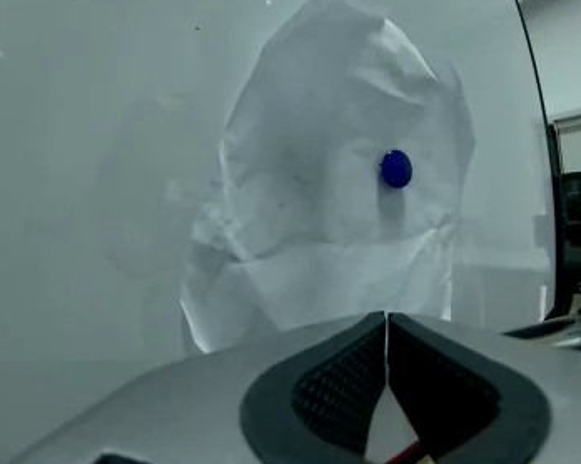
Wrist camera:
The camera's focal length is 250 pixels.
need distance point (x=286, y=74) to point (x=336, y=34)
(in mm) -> 56 millimeters
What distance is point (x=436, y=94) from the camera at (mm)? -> 183 millimeters
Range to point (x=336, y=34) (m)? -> 0.148 meters
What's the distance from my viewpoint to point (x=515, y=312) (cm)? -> 27.1 centimeters
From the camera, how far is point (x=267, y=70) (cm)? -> 13.8 centimeters
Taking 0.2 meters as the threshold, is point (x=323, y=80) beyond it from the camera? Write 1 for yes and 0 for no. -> 0
